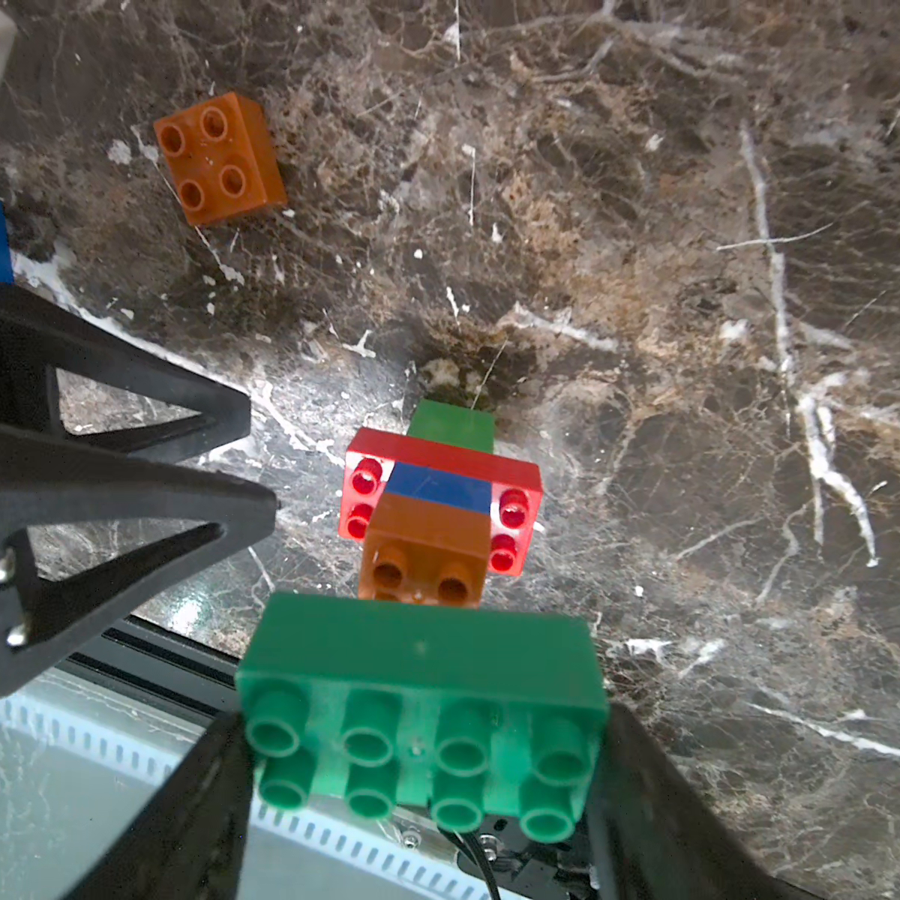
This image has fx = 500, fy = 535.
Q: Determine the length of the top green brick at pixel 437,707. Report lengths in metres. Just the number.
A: 0.062
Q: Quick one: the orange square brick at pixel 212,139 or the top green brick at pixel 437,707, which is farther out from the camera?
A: orange square brick
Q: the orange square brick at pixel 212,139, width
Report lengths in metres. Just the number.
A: 0.035
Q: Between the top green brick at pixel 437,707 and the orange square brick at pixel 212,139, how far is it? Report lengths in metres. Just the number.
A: 0.172
